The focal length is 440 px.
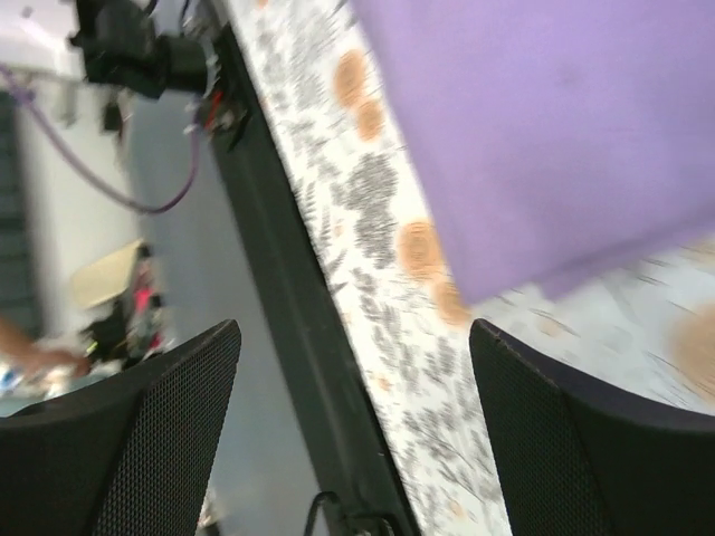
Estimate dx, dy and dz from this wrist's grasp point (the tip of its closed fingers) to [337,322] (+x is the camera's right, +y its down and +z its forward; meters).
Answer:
(-0.016, 0.023, 0.229)

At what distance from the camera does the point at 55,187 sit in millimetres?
2186

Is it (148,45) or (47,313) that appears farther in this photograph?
(47,313)

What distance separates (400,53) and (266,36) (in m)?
0.199

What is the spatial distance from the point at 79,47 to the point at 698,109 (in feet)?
1.566

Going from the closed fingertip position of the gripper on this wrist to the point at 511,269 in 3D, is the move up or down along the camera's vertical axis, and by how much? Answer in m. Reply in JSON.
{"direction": "up", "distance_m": 0.021}

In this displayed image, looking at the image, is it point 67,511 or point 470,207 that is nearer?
point 67,511

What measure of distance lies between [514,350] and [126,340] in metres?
1.072

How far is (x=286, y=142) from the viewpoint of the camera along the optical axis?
0.414 meters

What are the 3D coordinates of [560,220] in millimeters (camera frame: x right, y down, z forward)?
(100, -26, 217)

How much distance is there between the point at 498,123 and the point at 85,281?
2188mm

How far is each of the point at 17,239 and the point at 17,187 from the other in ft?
0.926

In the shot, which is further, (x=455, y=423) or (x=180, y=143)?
(x=180, y=143)

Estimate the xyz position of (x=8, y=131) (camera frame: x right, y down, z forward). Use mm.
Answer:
(-1765, -716, 2191)

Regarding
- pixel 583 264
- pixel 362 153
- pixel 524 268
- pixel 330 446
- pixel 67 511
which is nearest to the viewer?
pixel 67 511

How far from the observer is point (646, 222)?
187 millimetres

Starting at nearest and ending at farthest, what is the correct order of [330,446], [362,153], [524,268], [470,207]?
[524,268], [470,207], [362,153], [330,446]

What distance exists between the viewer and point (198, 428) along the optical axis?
0.364 ft

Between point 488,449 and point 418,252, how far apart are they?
130 millimetres

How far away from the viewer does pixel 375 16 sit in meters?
0.303

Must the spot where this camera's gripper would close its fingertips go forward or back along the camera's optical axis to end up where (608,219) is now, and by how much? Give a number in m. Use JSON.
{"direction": "forward", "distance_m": 0.050}

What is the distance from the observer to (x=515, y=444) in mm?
108

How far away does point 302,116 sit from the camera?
1.276 feet

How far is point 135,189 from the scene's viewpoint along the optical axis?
36.46 inches

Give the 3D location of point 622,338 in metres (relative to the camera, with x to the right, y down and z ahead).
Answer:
(0.121, 0.030, 0.200)

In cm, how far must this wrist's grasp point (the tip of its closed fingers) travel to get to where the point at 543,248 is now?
12.7

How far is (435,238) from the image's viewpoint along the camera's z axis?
0.282 m
